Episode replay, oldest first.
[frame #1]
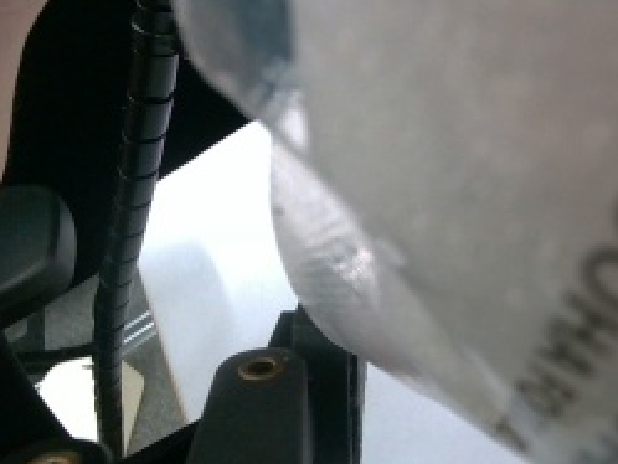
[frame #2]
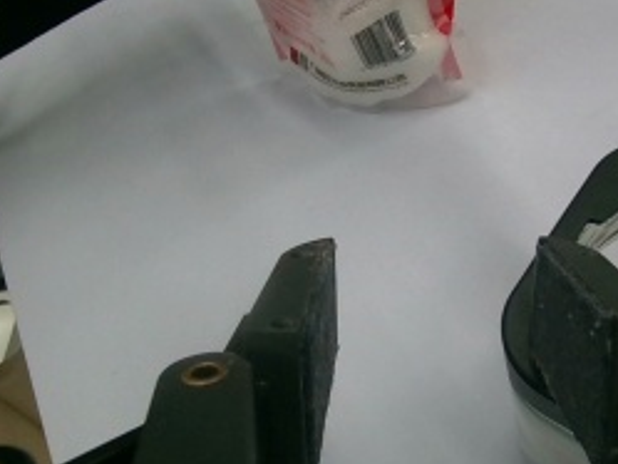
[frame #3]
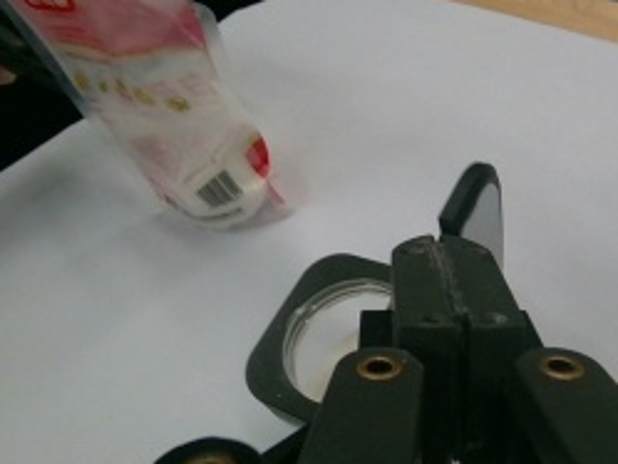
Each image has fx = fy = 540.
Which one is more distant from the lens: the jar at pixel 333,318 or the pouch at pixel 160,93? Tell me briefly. The more distant is the pouch.
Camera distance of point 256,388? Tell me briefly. 8.4 inches, roughly.
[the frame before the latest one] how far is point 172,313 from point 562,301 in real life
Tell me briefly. They're about 7.9 inches apart.
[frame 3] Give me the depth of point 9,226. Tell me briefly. The camera is 20.1 inches from point 9,226.
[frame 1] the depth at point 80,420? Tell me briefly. I'd estimate 43.7 inches.
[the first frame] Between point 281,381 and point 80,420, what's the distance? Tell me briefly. Looks like 46.1 inches.
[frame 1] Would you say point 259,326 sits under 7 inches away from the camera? No.
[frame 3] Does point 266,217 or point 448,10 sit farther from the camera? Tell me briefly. Point 448,10 is further away.
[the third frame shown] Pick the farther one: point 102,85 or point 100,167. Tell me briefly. Point 100,167 is more distant.
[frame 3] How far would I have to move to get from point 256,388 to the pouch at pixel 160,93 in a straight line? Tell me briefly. Around 6.9 inches, point to point.
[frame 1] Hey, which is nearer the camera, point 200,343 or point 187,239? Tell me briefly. It looks like point 200,343 is nearer.
